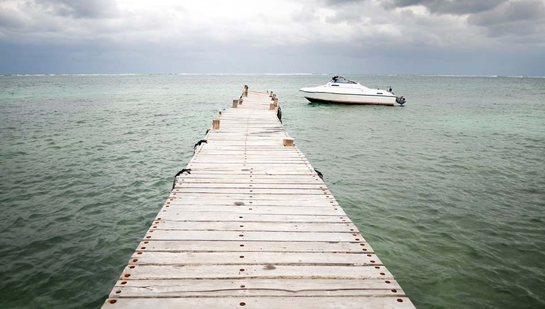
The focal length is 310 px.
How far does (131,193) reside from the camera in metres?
10.6

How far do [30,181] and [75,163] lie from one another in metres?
2.40

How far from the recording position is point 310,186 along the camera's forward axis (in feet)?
22.0

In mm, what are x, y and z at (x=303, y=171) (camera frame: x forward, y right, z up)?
(7801, 797, -422)

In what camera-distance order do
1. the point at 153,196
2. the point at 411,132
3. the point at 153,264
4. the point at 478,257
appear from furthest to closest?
the point at 411,132
the point at 153,196
the point at 478,257
the point at 153,264

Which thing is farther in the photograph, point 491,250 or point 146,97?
point 146,97

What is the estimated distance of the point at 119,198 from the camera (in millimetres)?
10141

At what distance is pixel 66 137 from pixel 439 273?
20.7 metres

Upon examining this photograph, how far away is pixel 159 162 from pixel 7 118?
2141 cm

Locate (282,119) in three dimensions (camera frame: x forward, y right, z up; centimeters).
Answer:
(2883, 94, 327)

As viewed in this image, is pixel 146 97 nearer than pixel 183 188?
No

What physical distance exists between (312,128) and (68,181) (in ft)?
55.5

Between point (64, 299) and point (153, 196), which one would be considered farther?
point (153, 196)

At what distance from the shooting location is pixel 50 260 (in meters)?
6.80

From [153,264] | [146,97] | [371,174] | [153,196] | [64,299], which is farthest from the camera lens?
[146,97]

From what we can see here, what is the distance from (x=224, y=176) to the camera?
23.9 ft

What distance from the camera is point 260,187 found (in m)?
6.66

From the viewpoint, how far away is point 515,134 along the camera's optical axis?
22.2 meters

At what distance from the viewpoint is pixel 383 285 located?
3.48m

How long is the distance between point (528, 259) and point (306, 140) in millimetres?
13499

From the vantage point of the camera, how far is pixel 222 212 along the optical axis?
17.6ft

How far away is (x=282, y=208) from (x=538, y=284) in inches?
216

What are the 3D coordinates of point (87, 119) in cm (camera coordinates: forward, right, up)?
(2695, -1624, 311)
